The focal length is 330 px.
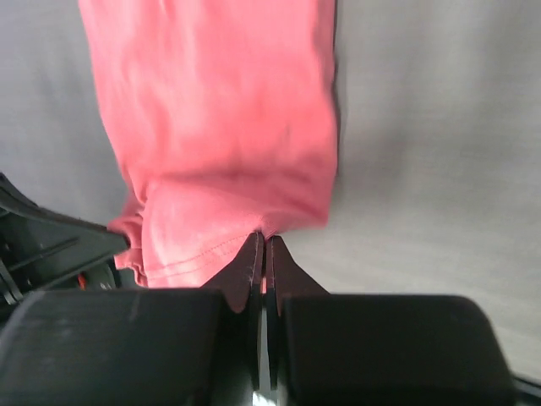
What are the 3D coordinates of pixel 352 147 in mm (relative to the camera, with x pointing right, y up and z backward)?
(46, 32, -190)

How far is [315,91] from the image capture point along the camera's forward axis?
0.189 meters

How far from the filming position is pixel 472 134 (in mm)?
156

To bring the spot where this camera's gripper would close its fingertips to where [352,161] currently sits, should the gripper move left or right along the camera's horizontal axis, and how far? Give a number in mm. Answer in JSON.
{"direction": "right", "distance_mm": 50}

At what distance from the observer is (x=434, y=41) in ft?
0.498

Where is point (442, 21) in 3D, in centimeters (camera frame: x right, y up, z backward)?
(7.7, 8.2, -14.8)

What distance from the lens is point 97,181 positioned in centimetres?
34.8

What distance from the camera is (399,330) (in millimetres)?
32

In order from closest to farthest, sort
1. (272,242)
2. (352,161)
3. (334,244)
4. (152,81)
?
(272,242) → (352,161) → (334,244) → (152,81)

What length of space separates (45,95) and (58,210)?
14.8 centimetres

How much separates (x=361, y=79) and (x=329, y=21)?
34mm

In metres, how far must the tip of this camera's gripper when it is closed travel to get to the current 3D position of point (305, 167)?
0.077

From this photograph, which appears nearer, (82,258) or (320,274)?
(320,274)

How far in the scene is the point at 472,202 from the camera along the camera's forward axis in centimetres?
16.6

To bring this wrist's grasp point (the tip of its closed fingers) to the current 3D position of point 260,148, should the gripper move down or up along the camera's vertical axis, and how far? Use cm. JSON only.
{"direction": "up", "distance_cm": 5.4}

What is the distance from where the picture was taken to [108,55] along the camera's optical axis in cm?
26.1

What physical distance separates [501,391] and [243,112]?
0.209 meters

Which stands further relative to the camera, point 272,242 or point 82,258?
point 82,258

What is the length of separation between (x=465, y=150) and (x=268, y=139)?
114 millimetres

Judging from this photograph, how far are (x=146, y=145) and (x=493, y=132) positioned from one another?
0.239 m

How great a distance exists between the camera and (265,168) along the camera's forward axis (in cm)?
22.7

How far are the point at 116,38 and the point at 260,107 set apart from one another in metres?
0.135

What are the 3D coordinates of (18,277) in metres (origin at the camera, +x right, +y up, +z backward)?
(-0.185, -0.054, -0.239)

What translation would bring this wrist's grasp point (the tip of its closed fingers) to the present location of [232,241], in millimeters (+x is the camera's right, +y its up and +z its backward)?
(-19, -3, -31)

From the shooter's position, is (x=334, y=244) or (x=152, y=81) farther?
(x=152, y=81)

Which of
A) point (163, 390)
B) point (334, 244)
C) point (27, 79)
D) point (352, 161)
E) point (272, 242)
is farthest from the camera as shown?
point (27, 79)

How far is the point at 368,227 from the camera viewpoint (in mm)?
202
